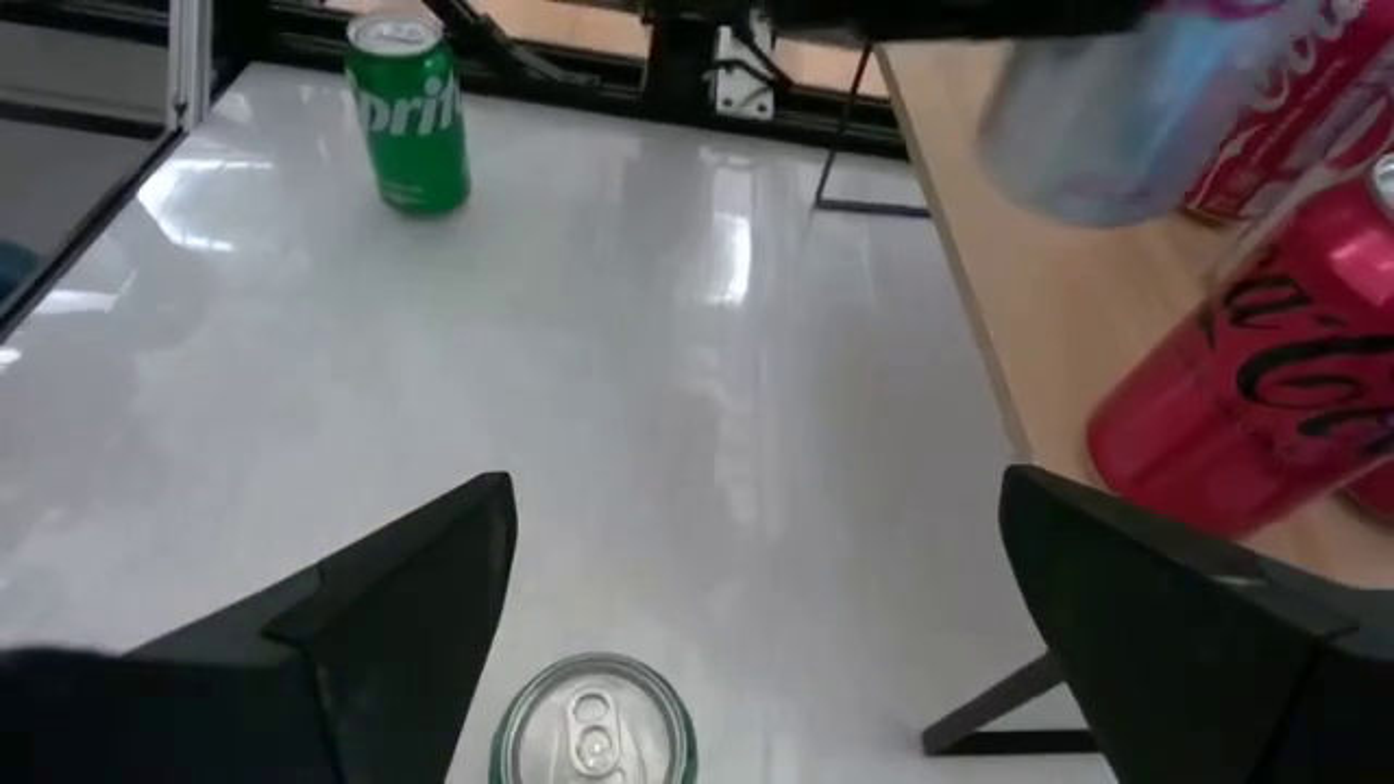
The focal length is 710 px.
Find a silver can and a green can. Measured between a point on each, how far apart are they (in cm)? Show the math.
Silver can: pixel (597, 721), depth ≈ 21.4 cm
Green can: pixel (399, 66), depth ≈ 42.5 cm
Offset in the image plane ≈ 33.4 cm
Depth offset = 42.5 - 21.4 = 21.1 cm
Straight-line distance = sqrt(offset in the image plane^2 + depth offset^2) = sqrt(33.4^2 + 21.1^2) = 39.5 cm
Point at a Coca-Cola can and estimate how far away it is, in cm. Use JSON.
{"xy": [1314, 118], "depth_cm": 32.5}
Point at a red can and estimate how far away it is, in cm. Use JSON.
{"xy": [1242, 423], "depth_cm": 20.5}
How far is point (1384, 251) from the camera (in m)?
0.170
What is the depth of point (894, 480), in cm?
43.3
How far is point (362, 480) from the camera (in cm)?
38.5
